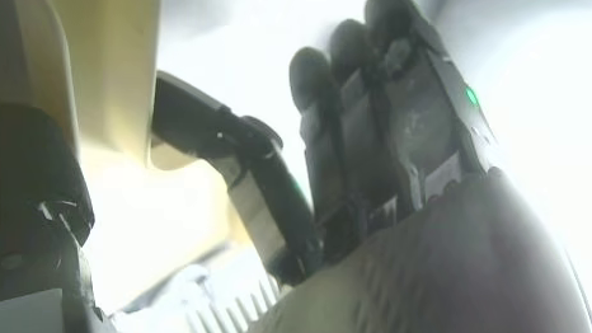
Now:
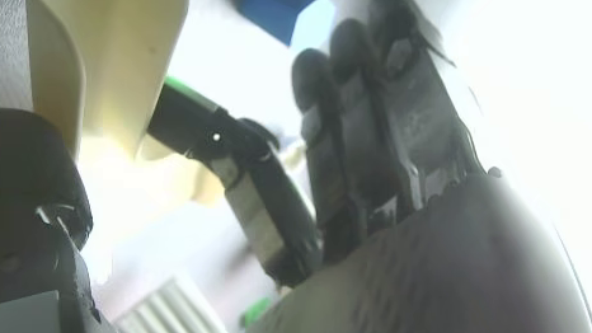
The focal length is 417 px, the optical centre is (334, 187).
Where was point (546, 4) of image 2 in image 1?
[580, 52]
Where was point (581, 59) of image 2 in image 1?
out of view
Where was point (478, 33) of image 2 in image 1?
[517, 77]
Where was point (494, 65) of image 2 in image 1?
[533, 103]
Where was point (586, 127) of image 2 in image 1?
out of view
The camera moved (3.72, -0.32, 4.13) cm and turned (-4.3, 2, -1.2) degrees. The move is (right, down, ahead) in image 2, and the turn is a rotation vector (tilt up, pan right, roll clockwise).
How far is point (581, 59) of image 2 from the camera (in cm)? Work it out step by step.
In image 1: out of view, so can't triangulate
Estimated depth ≈ 26.2 cm
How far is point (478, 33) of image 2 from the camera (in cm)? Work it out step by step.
In image 1: (517, 77)
Lens distortion: small
With the camera's turn undone = (517, 77) rotated by (4.3, -2, 1.2) degrees = (506, 48)
Parallax in x = 506 − 478 = 28 px
Pixels from centre = 506 − 334 = 172 px
Depth = (focal length × move right − pixels from centre × move ahead) ÷ parallax = (417 × 3.72 − 172 × 4.13) ÷ 28 = (1551.24 − 710.36) ÷ 28 = 840.88 ÷ 28 = 30.0 cm
